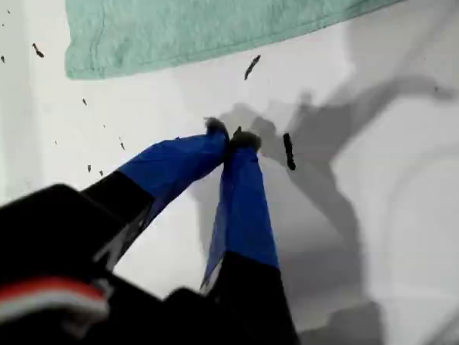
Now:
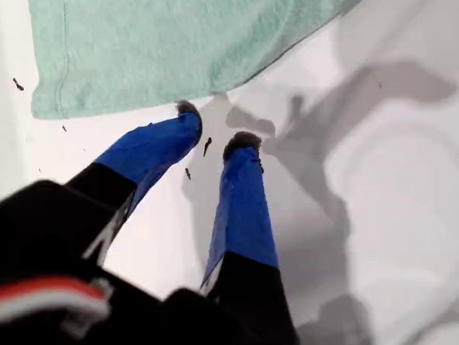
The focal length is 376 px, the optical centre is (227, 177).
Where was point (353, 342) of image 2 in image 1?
out of view
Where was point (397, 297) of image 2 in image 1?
[423, 313]
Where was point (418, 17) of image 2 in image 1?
out of view
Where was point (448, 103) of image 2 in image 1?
out of view
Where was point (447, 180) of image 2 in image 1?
out of view
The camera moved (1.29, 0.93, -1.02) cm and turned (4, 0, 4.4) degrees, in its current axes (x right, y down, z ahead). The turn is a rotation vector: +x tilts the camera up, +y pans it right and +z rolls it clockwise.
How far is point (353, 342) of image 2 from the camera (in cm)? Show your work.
In image 1: out of view, so can't triangulate
Depth by eye ≈ 18.2 cm
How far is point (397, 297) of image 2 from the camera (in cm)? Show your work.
In image 1: (423, 313)
Lens distortion: small
Without the rotation = (423, 313) rotated by (-4, 0, -4.4) degrees = (439, 327)
Shift in x = 439 − 397 = 42 px
Pixels from centre = 439 − 227 = 212 px
Depth = (focal length × move right − pixels from centre × move ahead) ÷ shift = (376 × 1.29 − 212 × (-1.02)) ÷ 42 = (485.04 − (-216.24)) ÷ 42 = 701.28 ÷ 42 = 16.7 cm
